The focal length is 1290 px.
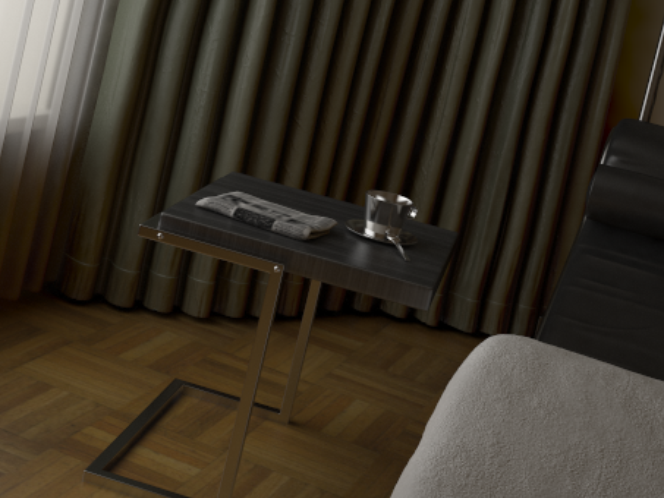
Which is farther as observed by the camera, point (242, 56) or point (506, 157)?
point (506, 157)

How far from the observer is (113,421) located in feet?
9.16

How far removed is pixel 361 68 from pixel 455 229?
0.58m

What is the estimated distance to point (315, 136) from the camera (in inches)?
139

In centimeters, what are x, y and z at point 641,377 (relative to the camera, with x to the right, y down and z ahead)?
(50, 20, 216)

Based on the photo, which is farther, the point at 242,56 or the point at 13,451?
the point at 242,56

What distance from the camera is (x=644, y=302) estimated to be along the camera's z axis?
285 cm

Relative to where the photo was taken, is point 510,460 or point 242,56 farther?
point 242,56

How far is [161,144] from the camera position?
333 cm

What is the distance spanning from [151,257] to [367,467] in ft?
2.97

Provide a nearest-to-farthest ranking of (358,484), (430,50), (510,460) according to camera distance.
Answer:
(510,460) → (358,484) → (430,50)

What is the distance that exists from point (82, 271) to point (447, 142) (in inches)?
43.1

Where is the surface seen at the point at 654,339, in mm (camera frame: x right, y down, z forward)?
(677, 185, 2780)

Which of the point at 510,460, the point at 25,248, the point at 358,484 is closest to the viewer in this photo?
the point at 510,460

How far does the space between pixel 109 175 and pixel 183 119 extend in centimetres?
24

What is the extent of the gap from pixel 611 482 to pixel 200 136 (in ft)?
5.66

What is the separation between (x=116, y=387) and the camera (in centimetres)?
296

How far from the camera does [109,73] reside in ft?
10.7

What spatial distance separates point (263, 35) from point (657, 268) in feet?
3.73

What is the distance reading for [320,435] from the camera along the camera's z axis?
2.97 m

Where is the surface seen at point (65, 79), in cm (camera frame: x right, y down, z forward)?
(-64, -40, 308)

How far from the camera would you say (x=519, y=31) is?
3.72m

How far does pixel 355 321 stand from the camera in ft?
12.5
